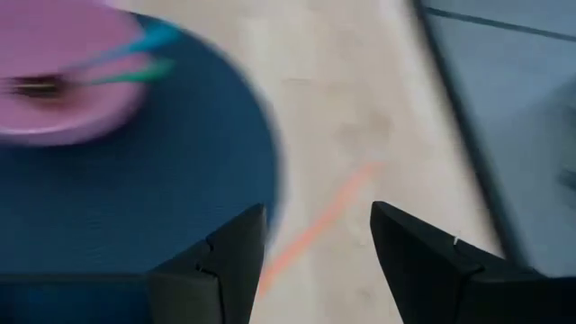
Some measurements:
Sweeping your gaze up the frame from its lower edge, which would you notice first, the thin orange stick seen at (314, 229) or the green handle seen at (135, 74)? the thin orange stick
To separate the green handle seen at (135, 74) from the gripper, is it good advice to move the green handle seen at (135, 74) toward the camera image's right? no
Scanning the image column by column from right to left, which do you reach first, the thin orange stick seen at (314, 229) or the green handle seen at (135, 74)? the thin orange stick
